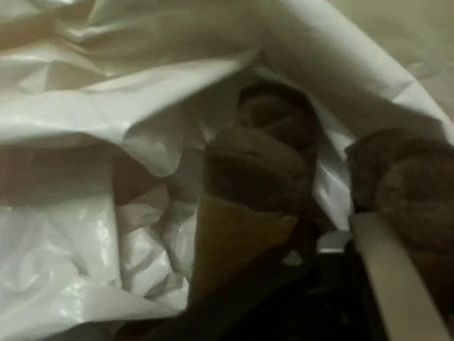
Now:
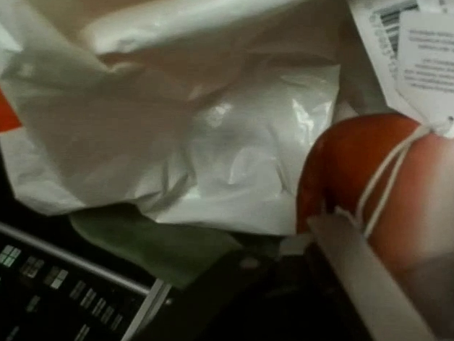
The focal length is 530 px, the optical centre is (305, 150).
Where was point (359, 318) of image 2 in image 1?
on the gripper
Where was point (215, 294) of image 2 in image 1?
on the gripper
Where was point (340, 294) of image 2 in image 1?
on the gripper
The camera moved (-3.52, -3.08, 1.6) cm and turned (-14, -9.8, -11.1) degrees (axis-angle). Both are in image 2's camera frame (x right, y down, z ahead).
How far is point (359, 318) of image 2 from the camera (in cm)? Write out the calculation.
Match in image 1: it moves with the camera, so can't triangulate
Estimated depth ≈ 9.0 cm
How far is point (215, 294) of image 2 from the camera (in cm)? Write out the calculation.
Match in image 1: it moves with the camera, so can't triangulate
Estimated depth ≈ 11.2 cm
